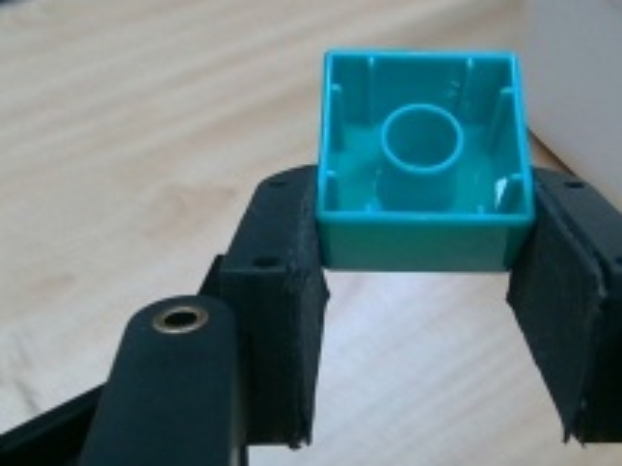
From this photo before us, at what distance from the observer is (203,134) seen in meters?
0.275

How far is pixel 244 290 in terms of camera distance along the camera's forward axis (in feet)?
0.254

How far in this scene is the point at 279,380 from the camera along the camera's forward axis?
80 millimetres

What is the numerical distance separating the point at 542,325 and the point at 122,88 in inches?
9.90

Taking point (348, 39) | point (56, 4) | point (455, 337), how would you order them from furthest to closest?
point (56, 4) → point (348, 39) → point (455, 337)

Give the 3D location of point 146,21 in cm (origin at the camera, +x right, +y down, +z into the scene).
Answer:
(-8.2, -10.7, 33.1)

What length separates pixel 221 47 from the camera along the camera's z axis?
0.313 meters

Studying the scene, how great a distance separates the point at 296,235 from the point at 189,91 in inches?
8.85

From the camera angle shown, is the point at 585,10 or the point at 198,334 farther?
the point at 585,10

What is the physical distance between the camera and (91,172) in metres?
0.266

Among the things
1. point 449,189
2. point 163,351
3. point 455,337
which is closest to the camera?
point 163,351

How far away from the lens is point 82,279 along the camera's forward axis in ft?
0.764

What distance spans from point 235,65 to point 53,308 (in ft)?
0.463

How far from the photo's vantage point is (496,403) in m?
0.190

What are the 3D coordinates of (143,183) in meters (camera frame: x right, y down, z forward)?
(-0.066, -0.020, 0.260)

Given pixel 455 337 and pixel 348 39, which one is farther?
pixel 348 39

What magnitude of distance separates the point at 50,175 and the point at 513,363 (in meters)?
0.195

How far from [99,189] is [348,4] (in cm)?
16.1

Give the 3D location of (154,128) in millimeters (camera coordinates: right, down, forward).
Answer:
(-66, -45, 280)

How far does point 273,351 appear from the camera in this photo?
0.079 meters

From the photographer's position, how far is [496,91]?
0.345ft

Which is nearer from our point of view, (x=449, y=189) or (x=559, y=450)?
(x=449, y=189)
